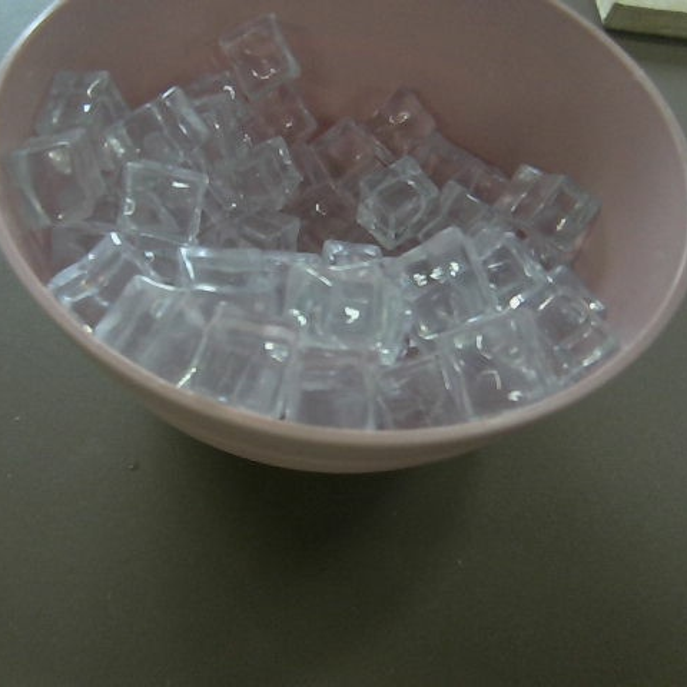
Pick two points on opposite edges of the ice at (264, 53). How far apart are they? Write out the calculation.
Actual size ~ 2.1 cm
Endpoints: (233, 69), (287, 42)
Size in the image = sqrt((287 - 233)**2 + (69 - 42)**2) = 60 px
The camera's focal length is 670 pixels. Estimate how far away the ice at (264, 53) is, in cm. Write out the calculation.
Distance = focal length * actual size / size in the image = 670 * 2.1 / 60 = 23.4 cm
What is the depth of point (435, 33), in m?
0.231
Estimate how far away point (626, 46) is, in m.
0.367
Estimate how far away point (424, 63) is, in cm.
23.7
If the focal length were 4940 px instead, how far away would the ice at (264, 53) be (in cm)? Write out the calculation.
Distance = focal length * actual size / size in the image = 4940 * 2.1 / 60 = 172.9 cm
